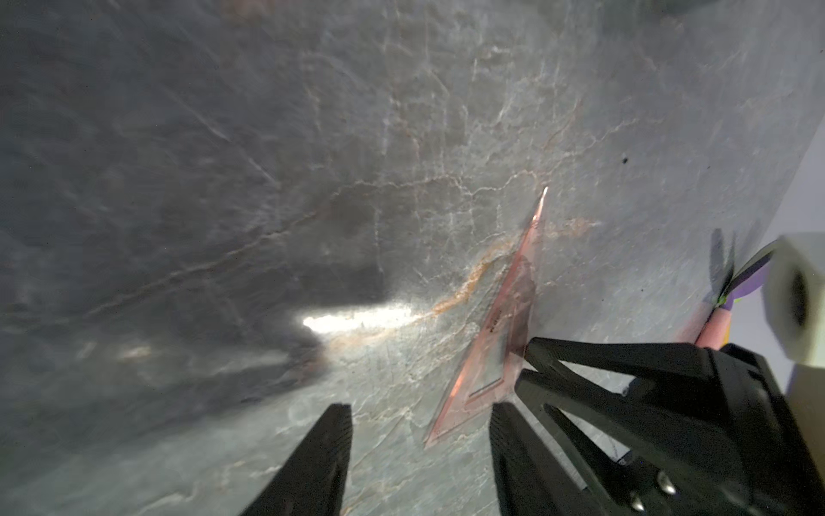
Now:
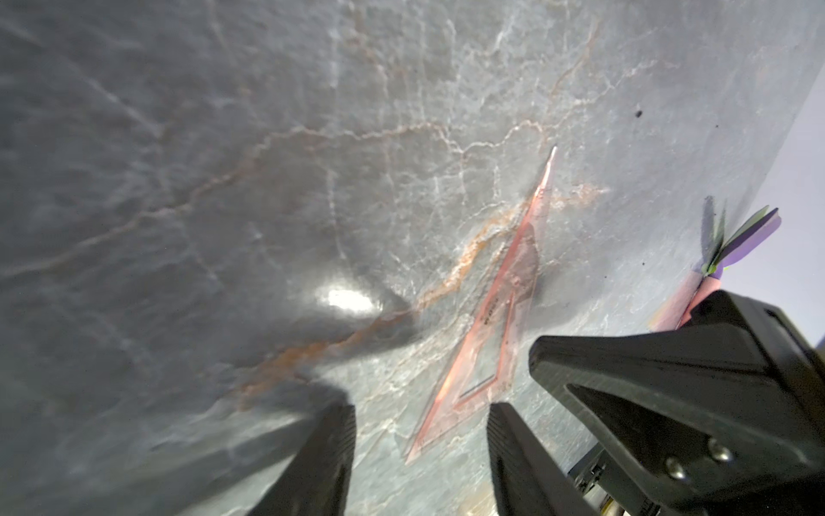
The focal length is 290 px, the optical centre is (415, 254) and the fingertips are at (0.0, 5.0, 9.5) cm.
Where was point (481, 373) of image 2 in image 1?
[488, 376]
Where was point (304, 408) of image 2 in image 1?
[343, 386]
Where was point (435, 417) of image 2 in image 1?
[449, 411]
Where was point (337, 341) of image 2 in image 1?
[371, 334]
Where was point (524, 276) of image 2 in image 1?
[523, 294]
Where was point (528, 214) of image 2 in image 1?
[525, 242]
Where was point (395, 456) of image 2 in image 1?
[409, 442]
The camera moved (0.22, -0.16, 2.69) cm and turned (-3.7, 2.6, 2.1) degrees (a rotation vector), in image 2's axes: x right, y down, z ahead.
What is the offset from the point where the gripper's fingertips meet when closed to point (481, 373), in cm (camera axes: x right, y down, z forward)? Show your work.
Match in image 1: (488, 376)
Lens distortion: small
Corrected for the turn = (488, 376) rotated by (3.7, -2.6, -2.1) degrees = (476, 351)
Shift in y = 351 - 373 = -22 px
Pixels from centre = 351 - 254 = 97 px
Depth = (focal length · move down - pixels from centre · move ahead) / shift = (290 · (-0.16) - 97 · 2.69) / (-22) = (-46.4 - 260.93) / (-22) = -307.33 / (-22) = 14.0 cm
Right of the camera ≈ 3.2 cm
Down from the camera ≈ 5.4 cm
From the fingertips = (right, down, depth) - fingertips = (3.2, 5.4, 14.0) - (0.0, 5.0, 9.5) = (3.2, 0.4, 4.5) cm
Between the fingers? no
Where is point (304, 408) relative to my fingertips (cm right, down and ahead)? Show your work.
Match in image 1: (343, 386)
Lens distortion: small
Corrected for the turn = (343, 386) rotated by (3.7, -2.6, -2.1) degrees = (336, 368)
Shift in y = 368 - 408 = -40 px
Pixels from centre = 368 - 254 = 114 px
Depth = (focal length · move down - pixels from centre · move ahead) / shift = (290 · (-0.16) - 114 · 2.69) / (-40) = (-46.4 - 306.66) / (-40) = -353.06 / (-40) = 8.8 cm
Right of the camera ≈ -3.4 cm
Down from the camera ≈ 4.4 cm
From the fingertips = (right, down, depth) - fingertips = (-3.4, 4.4, 8.8) - (0.0, 5.0, 9.5) = (-3.4, -0.6, -0.7) cm
Between the fingers? maybe
